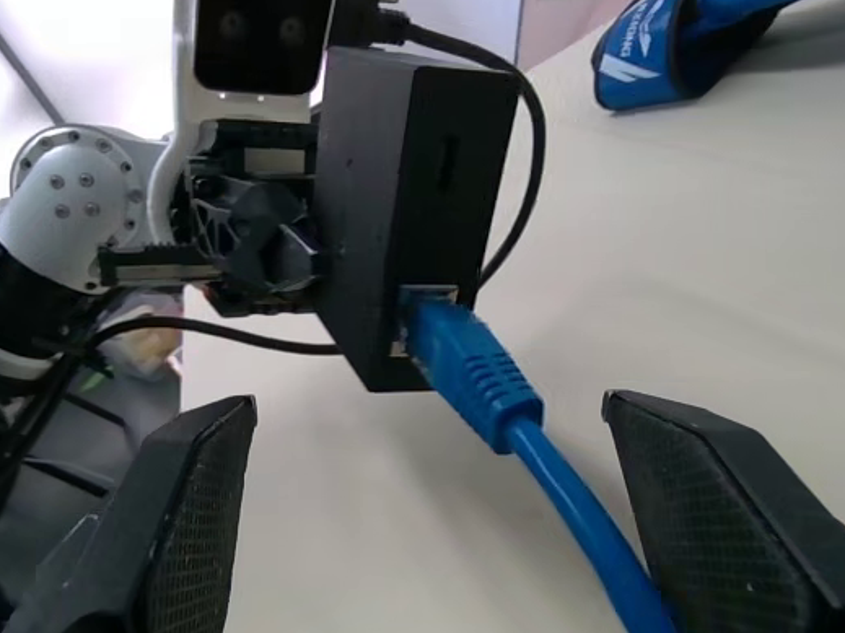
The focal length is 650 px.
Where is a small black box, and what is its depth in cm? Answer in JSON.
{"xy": [415, 129], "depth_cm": 11.6}
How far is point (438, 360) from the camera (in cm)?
12.3
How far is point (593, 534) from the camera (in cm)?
8.2
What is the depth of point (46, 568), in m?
0.06
